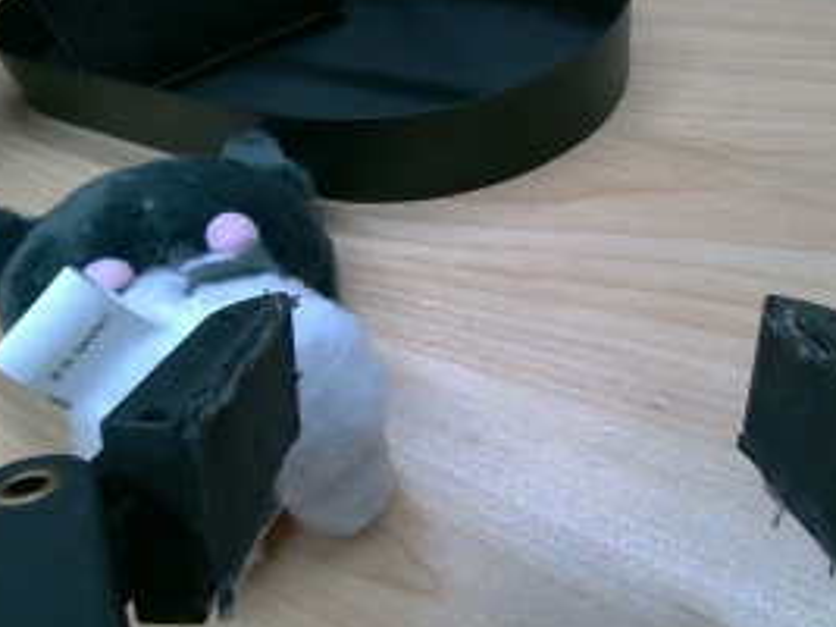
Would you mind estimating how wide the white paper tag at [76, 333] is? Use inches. My estimate is 0.7 in.
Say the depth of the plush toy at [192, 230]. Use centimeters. Roughly 13.9 cm from the viewpoint.
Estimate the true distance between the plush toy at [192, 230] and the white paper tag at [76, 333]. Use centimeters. 4.4 cm
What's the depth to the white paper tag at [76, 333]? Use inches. Approximately 3.9 in.
